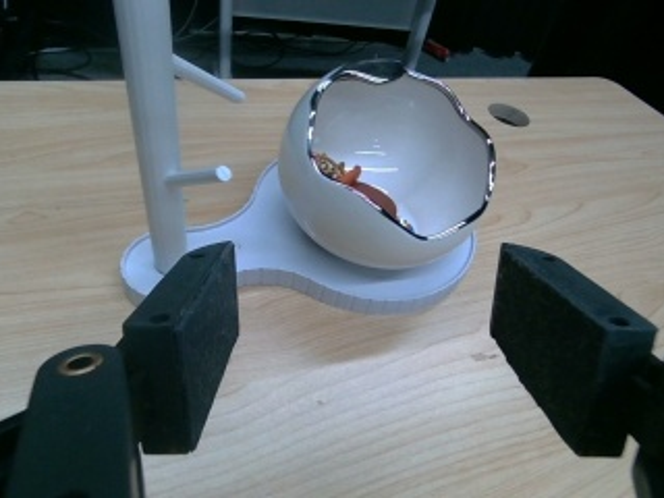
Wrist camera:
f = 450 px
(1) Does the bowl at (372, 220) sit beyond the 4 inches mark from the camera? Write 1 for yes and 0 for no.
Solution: 1
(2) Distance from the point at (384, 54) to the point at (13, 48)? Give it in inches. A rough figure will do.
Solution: 57 inches
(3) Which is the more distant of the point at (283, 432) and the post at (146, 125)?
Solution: The point at (283, 432)
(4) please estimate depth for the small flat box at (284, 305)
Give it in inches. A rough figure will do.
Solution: Can't see any small flat box
